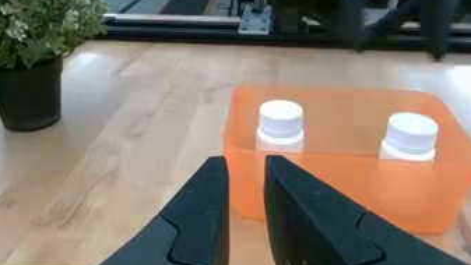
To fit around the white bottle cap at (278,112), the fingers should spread three centimetres.
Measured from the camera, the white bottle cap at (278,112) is thirty-six centimetres away.
